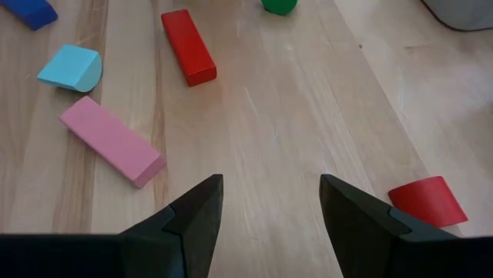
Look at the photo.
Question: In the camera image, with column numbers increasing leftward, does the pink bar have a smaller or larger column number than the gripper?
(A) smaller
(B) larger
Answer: B

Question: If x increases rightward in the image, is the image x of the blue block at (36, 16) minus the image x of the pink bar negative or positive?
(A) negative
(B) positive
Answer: A

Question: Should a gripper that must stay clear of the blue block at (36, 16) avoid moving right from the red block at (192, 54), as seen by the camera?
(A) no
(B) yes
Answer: A

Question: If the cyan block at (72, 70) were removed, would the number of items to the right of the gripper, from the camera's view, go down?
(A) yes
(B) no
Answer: B

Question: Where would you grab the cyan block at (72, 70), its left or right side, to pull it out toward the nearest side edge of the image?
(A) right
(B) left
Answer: B

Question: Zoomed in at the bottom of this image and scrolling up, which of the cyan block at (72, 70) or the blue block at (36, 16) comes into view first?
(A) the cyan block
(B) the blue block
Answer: A

